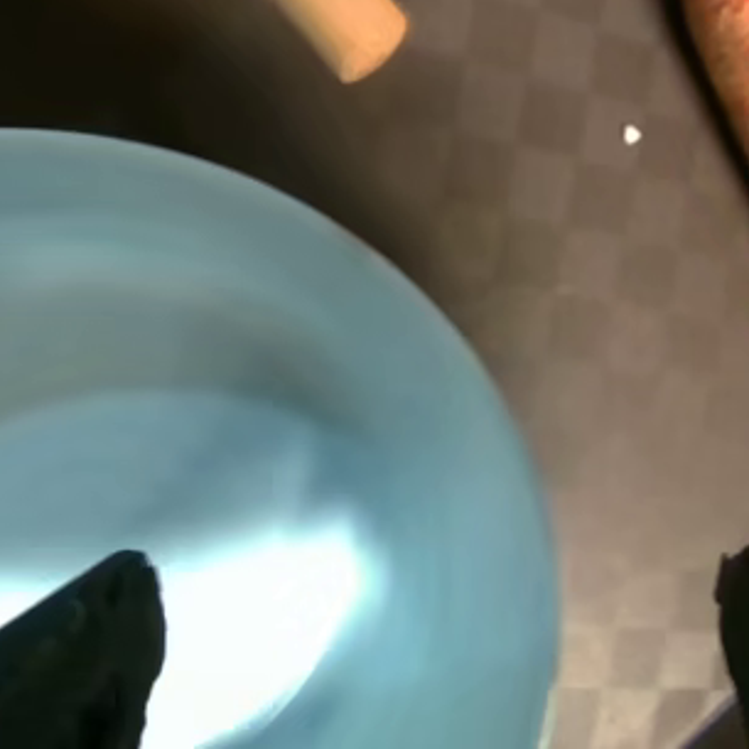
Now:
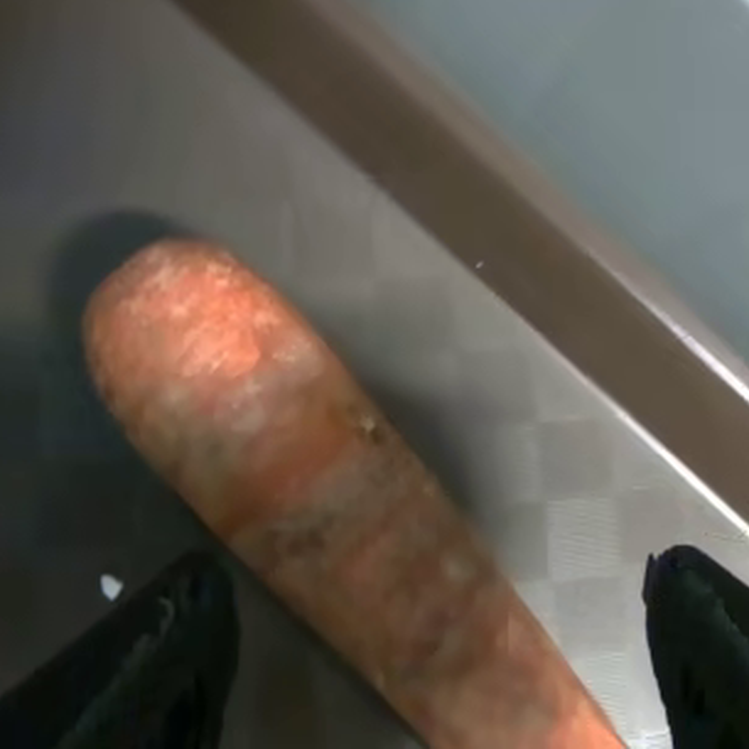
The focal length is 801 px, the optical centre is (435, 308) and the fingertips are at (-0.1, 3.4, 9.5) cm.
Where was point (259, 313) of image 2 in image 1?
out of view
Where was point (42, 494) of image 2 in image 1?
[599, 54]
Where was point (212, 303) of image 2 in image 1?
out of view
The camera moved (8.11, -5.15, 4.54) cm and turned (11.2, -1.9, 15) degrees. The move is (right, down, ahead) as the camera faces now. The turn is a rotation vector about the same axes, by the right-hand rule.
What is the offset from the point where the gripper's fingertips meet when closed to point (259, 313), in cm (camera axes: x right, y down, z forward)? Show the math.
Same point in image 1: out of view, so can't triangulate
Depth by eye ≈ 9.9 cm
Right of the camera = (x - centre x) * depth / focal length = (259 - 435) * 9.9 / 801 = -2.2 cm
Down from the camera = (y - centre y) * depth / focal length = (313 - 308) * 9.9 / 801 = 0.1 cm
From the fingertips = (right, down, depth) - fingertips = (-2.2, 0.1, 9.9) - (-0.1, 3.4, 9.5) = (-2.1, -3.3, 0.4) cm
Would closing now pinch that exact spot? no
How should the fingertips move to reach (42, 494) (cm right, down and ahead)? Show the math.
Same point in image 1: (599, 54)
Lens distortion: small
Without the rotation = (599, 54) rotated by (-11.2, 1.9, -15) degrees = (570, 180)
Shift in x = 570 - 42 = 528 px
Pixels from centre = 570 - 435 = 135 px
Depth = (focal length * move right - pixels from centre * move ahead) / shift = (801 * 8.11 - 135 * 4.54) / 528 = (6496.11 - 612.9) / 528 = 5883.21 / 528 = 11.1 cm
Right of the camera = (x - centre x) * depth / focal length = (42 - 435) * 11.1 / 801 = -5.4 cm
Down from the camera = (y - centre y) * depth / focal length = (494 - 308) * 11.1 / 801 = 2.6 cm
From the fingertips = (right, down, depth) - fingertips = (-5.4, 2.6, 11.1) - (-0.1, 3.4, 9.5) = (-5.3, -0.8, 1.6) cm
Would closing now pinch that exact spot? no
